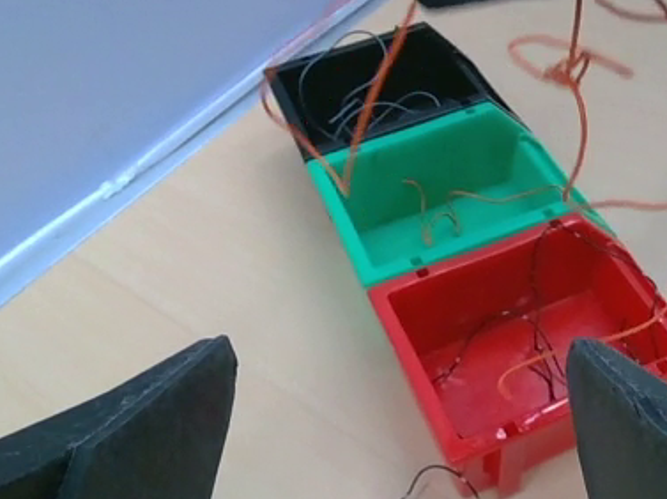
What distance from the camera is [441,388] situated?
43.5 cm

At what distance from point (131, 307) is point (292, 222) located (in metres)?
0.135

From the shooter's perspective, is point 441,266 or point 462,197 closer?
point 441,266

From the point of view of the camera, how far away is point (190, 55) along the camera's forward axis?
0.639 meters

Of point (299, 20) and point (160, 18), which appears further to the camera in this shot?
point (299, 20)

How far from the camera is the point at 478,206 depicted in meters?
0.530

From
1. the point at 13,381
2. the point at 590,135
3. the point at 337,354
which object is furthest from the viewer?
the point at 590,135

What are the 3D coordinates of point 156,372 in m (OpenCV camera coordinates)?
(-0.030, 0.021, 0.123)

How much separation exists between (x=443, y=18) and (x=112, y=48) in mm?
327

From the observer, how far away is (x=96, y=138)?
0.604 meters

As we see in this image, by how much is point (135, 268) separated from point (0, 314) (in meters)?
0.100

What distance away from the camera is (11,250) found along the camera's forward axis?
585mm

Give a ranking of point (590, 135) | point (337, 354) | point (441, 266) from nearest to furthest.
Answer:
point (441, 266), point (337, 354), point (590, 135)

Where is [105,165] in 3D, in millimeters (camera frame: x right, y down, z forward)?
(-192, -71, 622)

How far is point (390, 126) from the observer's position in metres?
0.492

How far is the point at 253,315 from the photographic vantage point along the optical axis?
0.502 metres

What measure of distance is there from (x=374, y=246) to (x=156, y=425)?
0.415 m

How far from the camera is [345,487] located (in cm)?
40.7

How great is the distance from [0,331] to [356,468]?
0.287 m

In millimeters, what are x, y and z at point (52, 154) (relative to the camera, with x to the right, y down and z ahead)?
(-219, -74, 579)

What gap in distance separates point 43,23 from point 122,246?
170 millimetres

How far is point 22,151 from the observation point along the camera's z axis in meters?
0.561

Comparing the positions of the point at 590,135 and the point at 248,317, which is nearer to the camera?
the point at 248,317
